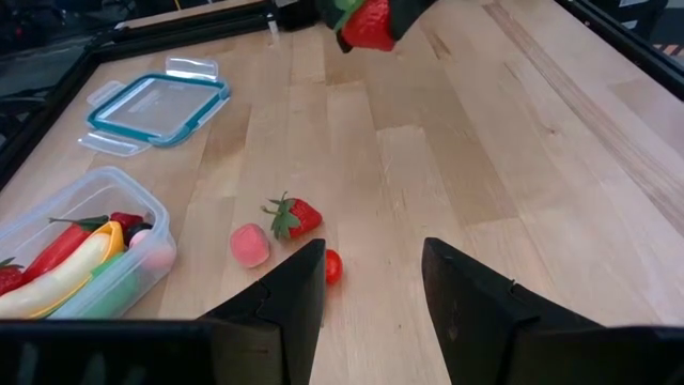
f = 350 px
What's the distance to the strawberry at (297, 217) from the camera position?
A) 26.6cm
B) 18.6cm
A
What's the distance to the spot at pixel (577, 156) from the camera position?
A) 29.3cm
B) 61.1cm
A
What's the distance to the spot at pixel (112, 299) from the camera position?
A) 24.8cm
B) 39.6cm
A
